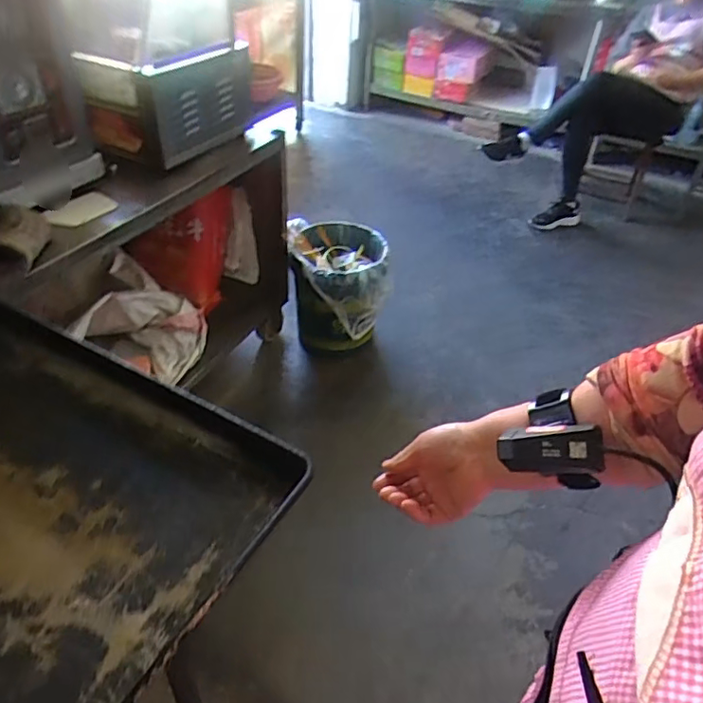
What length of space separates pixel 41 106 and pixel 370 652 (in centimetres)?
124.5

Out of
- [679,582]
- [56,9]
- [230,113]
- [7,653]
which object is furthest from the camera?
[230,113]

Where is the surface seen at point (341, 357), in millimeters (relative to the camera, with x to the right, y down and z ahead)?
(-33, 20, 1885)

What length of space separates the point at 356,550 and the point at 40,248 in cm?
97.2

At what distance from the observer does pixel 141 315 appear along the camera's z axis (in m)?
1.413

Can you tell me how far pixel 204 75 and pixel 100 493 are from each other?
1.001 meters

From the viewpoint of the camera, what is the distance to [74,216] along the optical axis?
1098 millimetres

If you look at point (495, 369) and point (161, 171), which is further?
point (495, 369)

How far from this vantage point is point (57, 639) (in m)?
0.486

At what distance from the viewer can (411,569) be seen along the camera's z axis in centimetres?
139.0

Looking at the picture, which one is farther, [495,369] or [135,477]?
[495,369]

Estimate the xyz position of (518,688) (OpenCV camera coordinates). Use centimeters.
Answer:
(33.5, 67.6, 113.7)

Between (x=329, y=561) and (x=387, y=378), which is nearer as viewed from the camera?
(x=329, y=561)

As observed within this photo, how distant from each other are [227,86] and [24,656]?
126.4 cm

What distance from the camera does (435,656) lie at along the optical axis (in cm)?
120.3

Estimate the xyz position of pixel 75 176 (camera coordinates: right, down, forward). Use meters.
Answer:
(-0.587, -0.371, 1.205)

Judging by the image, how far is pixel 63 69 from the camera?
1.011m

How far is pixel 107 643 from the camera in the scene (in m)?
0.485

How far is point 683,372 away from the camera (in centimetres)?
38.9

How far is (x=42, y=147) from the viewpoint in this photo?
1085 mm

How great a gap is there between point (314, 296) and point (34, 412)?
111.5 cm

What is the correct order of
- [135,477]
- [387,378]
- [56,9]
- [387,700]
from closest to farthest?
1. [135,477]
2. [56,9]
3. [387,700]
4. [387,378]

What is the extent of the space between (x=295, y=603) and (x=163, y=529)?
797 mm
